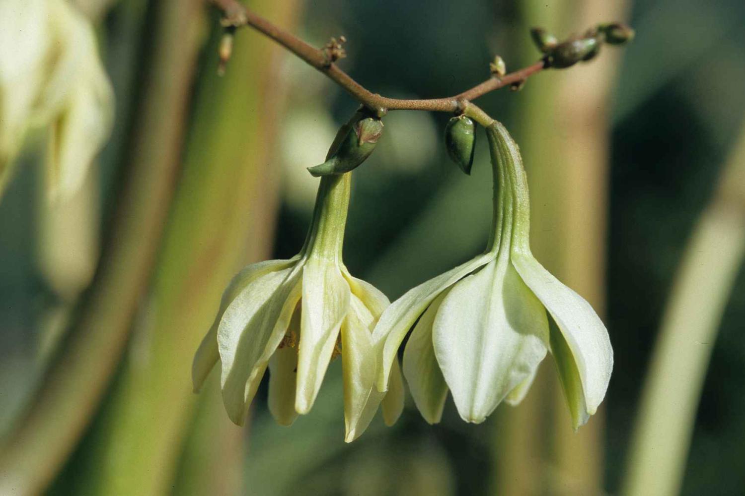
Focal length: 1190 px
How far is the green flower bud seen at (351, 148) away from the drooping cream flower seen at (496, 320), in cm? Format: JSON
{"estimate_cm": 4.4}
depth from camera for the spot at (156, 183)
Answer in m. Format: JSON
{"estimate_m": 0.267}
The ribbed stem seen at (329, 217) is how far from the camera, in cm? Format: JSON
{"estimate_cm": 24.4}
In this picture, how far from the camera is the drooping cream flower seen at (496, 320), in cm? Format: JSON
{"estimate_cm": 22.9}
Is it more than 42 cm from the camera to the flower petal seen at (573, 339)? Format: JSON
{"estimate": false}
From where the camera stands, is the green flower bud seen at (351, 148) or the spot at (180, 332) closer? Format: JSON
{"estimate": "green flower bud seen at (351, 148)"}
